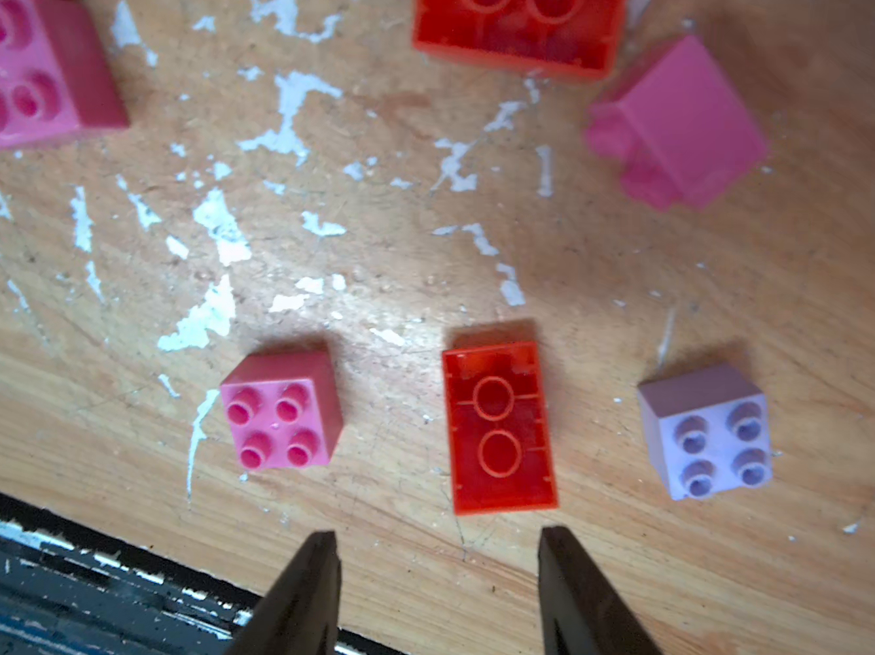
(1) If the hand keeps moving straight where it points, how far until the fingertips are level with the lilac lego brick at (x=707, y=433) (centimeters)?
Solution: Roughly 4.5 cm
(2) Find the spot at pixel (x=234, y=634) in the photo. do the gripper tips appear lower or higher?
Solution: Higher
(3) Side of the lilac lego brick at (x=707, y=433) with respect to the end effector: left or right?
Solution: Right
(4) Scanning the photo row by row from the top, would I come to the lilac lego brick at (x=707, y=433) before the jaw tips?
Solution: Yes
